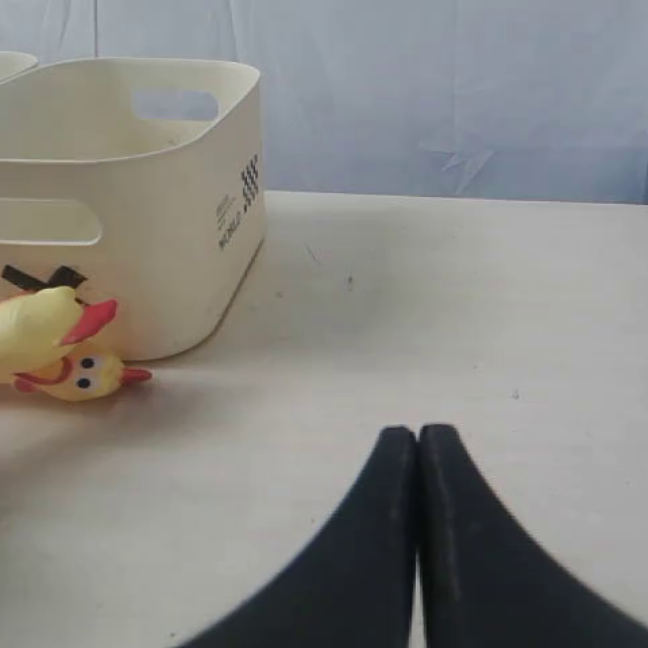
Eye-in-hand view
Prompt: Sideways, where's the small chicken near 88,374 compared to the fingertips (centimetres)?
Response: 18.3 centimetres left

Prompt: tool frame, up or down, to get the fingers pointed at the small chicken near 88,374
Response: down

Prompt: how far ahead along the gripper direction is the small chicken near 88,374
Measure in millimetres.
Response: about 240 millimetres

